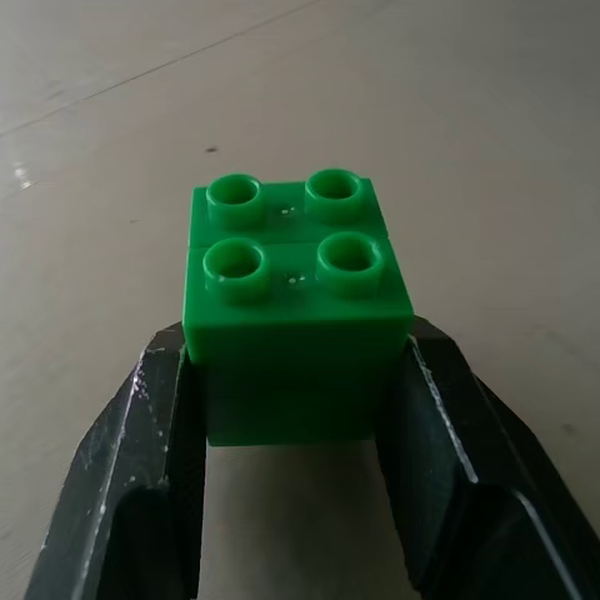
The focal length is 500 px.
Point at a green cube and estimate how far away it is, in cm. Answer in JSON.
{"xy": [296, 321], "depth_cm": 6.9}
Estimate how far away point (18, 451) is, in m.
0.104
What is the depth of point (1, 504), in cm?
9.7
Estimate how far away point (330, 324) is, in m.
0.069
